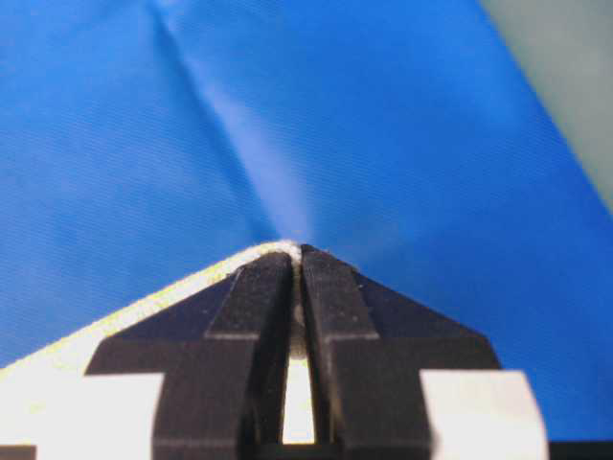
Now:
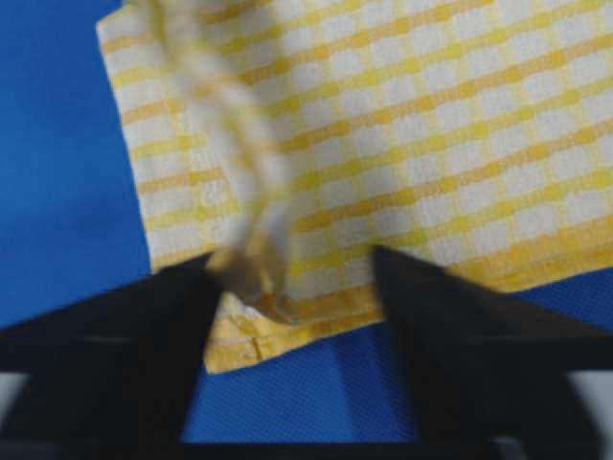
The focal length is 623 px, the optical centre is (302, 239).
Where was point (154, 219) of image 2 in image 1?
out of view
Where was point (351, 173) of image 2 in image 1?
out of view
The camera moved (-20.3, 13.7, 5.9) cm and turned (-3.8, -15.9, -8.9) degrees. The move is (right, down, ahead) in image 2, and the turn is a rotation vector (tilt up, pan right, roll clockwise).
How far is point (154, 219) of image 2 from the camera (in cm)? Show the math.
Match in image 1: out of view, so can't triangulate
Estimated depth ≈ 20.1 cm
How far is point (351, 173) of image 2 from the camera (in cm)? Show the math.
Match in image 1: out of view, so can't triangulate
Estimated depth ≈ 18.5 cm
